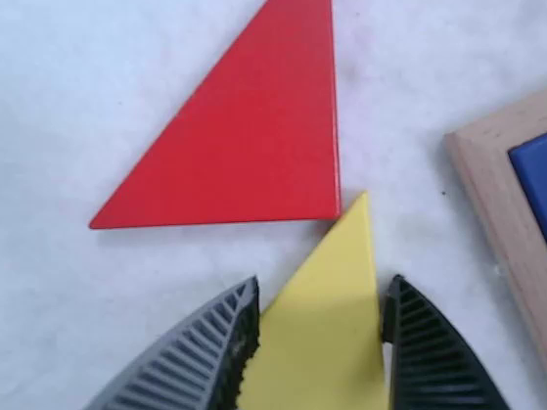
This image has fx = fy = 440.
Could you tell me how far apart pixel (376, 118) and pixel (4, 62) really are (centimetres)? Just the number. 10.8
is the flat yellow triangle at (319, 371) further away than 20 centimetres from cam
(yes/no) no
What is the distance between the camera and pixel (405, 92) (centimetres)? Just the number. 11.5
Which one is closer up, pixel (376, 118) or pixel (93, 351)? pixel (376, 118)
